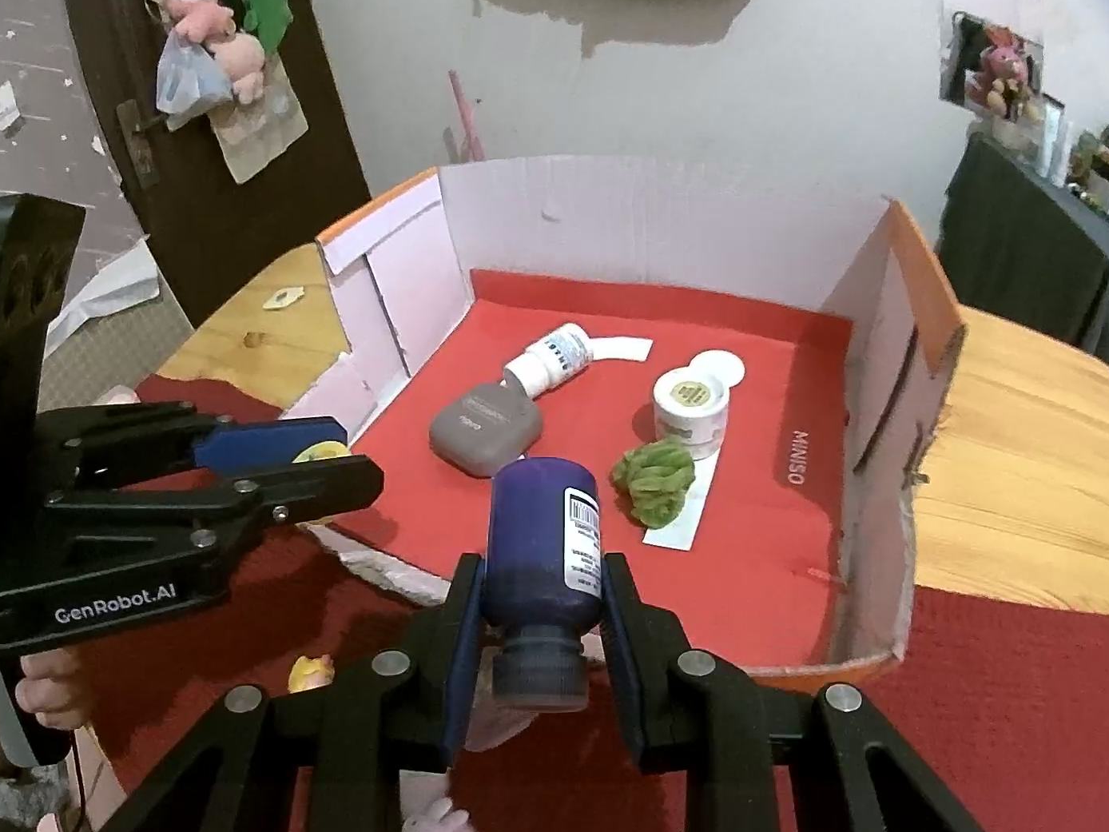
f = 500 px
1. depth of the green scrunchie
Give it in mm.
Around 197mm.
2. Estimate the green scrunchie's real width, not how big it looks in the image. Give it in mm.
Around 30mm.
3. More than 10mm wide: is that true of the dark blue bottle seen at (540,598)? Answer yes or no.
Yes.
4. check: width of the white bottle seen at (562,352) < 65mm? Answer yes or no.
Yes.
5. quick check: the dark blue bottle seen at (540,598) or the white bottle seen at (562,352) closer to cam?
The dark blue bottle.
